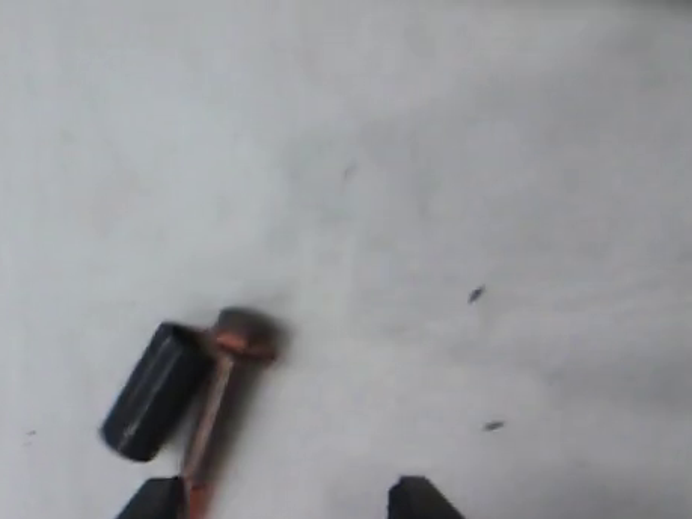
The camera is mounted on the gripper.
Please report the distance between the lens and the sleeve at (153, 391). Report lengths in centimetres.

19.8 cm

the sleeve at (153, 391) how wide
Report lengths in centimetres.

1.8 cm

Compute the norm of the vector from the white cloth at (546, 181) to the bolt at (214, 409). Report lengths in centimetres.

10.2 cm

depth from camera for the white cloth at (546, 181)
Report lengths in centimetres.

17.5 cm

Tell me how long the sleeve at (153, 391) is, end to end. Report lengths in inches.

1.6 in

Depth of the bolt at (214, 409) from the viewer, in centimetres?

20.0 cm

